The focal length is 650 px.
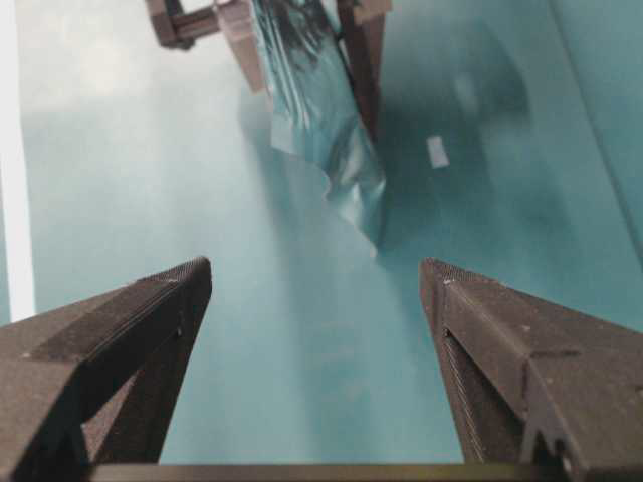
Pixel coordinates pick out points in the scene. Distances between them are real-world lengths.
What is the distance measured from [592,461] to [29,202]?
38.8cm

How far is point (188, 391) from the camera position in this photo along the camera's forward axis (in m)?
0.356

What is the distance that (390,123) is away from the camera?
377 mm

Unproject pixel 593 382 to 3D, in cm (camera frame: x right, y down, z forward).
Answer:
(3.4, 1.6, 8.1)

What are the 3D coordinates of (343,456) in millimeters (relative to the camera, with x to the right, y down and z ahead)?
(13, 106, 337)

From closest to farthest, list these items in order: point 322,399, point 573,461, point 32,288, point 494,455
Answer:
point 573,461
point 494,455
point 322,399
point 32,288

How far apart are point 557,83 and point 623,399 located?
32.7cm

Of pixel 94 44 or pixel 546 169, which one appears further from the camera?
pixel 94 44

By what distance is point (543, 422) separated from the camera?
83mm

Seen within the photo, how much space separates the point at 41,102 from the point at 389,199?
0.231 metres

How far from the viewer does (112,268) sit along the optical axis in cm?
38.0

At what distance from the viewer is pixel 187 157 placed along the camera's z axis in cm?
39.1

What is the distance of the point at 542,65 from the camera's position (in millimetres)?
372

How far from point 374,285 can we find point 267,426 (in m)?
0.094

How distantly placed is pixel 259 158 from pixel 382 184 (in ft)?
0.367

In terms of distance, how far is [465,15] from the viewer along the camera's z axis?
0.387m

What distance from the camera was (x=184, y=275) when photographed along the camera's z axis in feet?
0.449

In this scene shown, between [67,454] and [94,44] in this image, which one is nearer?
[67,454]

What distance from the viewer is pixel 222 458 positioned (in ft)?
1.131

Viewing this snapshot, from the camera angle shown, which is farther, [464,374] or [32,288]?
[32,288]

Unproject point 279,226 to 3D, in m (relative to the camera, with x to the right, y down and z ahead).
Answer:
(-0.021, -0.014, 0.372)

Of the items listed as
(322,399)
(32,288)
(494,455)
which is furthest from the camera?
(32,288)

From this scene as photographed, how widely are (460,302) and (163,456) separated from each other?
0.275 m
